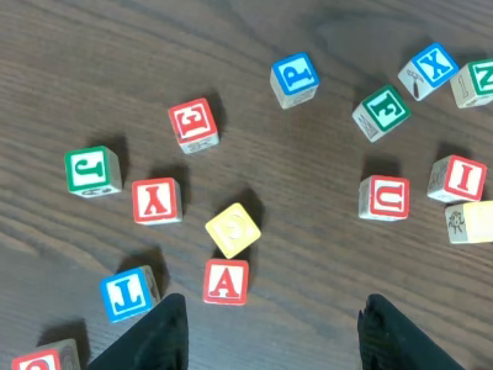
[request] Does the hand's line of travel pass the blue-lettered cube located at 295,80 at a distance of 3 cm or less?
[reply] yes
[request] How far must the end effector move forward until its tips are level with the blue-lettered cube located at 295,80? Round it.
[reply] around 24 cm
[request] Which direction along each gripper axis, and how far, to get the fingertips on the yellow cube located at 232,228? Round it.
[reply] left: 3 cm / down: 9 cm / forward: 17 cm
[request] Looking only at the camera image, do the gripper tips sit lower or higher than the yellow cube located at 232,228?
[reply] lower
